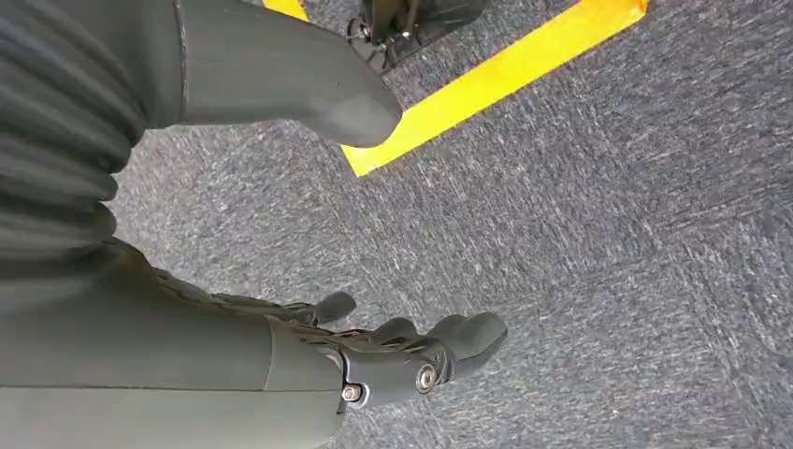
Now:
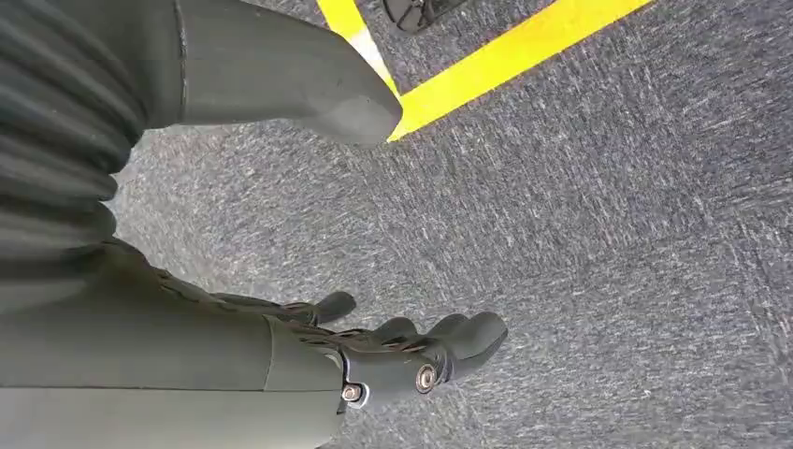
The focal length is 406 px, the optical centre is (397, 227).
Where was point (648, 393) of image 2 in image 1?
[616, 413]
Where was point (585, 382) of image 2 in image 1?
[557, 405]
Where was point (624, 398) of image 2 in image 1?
[594, 420]
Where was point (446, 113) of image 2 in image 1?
[412, 149]
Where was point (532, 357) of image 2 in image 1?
[505, 383]
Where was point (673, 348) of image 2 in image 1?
[636, 367]
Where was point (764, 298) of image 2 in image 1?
[713, 316]
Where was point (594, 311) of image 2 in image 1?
[560, 335]
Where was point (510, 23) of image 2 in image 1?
[467, 66]
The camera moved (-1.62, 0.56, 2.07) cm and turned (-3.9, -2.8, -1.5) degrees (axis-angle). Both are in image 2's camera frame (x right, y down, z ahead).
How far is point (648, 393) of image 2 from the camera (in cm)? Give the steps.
Match in image 1: (616, 413)
Lens distortion: small
With the camera's turn undone = (616, 413) rotated by (3.9, 2.8, 1.5) degrees = (631, 391)
Shift in x = 631 - 648 = -17 px
Pixels from centre = 631 - 397 = 234 px
Depth = (focal length * move right - pixels from centre * move ahead) / shift = (406 * (-1.62) - 234 * 2.07) / (-17) = (-657.72 - 484.38) / (-17) = -1142.1 / (-17) = 67.2 cm
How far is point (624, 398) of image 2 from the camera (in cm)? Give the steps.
Match in image 1: (594, 420)
Lens distortion: small
With the camera's turn undone = (594, 420) rotated by (3.9, 2.8, 1.5) degrees = (608, 397)
Shift in x = 608 - 624 = -16 px
Pixels from centre = 608 - 397 = 211 px
Depth = (focal length * move right - pixels from centre * move ahead) / shift = (406 * (-1.62) - 211 * 2.07) / (-16) = (-657.72 - 436.77) / (-16) = -1094.49 / (-16) = 68.4 cm
